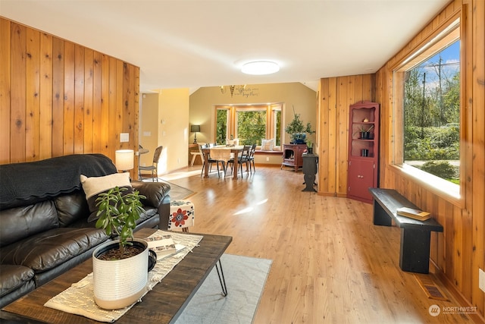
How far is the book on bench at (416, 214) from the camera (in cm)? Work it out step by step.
Opposite edges: (396, 210), (430, 217)
Physical size ≈ 32.0 cm
Size in the image = √((430 - 396)² + (217 - 210)²) = 35 px
Focal length ≈ 270 px
Depth = focal length × physical size / size in the image = 270 × 32.0 / 35 = 246.9 cm
